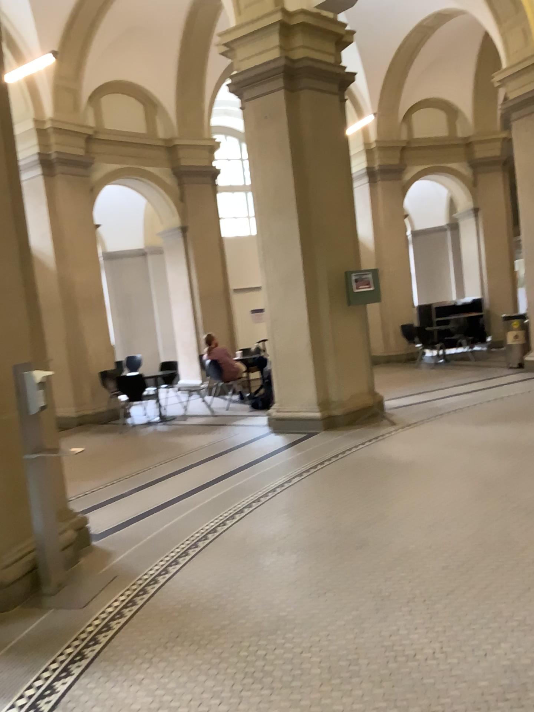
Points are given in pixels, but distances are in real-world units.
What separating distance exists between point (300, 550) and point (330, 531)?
33 cm

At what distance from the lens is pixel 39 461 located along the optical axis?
343 cm

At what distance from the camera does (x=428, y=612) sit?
2.76m

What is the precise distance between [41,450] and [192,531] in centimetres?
117

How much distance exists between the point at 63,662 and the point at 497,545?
2346 millimetres

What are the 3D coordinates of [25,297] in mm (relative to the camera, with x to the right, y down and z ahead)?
(-1562, -362, 3824)

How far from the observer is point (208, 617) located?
2.95 meters

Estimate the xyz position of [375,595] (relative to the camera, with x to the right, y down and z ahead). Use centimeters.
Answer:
(54, 120, 297)

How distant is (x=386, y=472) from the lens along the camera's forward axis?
495 centimetres

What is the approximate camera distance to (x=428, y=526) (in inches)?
148

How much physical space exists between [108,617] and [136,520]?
1.44 metres

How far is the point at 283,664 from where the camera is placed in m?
2.48

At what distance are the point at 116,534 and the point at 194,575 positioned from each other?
1.05 m

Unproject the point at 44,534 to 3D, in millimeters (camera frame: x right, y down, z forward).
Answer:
(-1290, 1039, 3434)

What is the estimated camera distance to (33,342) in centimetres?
392

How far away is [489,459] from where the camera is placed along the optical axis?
4.99 metres

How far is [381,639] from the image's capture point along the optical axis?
102 inches
